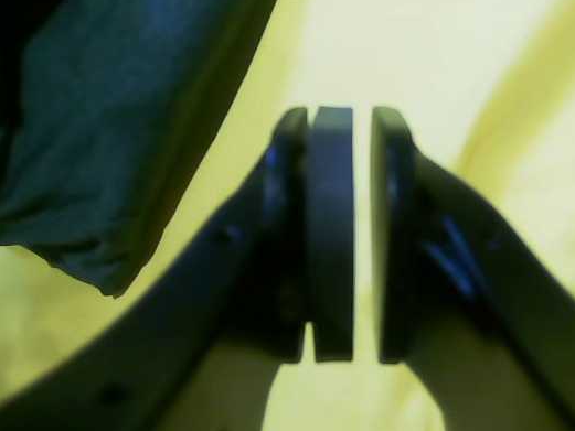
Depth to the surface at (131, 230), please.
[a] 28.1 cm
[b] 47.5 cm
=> [a] 28.1 cm
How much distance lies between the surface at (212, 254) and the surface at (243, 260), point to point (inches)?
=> 0.2 in.
